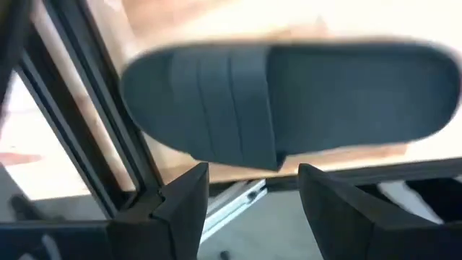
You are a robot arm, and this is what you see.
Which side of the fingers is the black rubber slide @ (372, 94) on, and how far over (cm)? 9.5 right
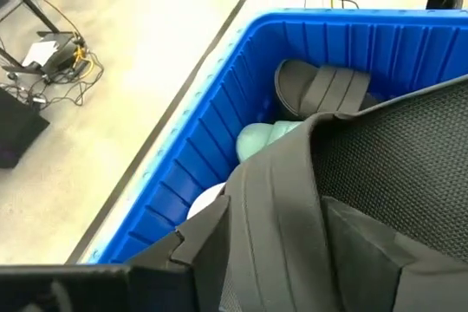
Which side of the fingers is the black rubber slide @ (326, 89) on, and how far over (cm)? 9.9 right
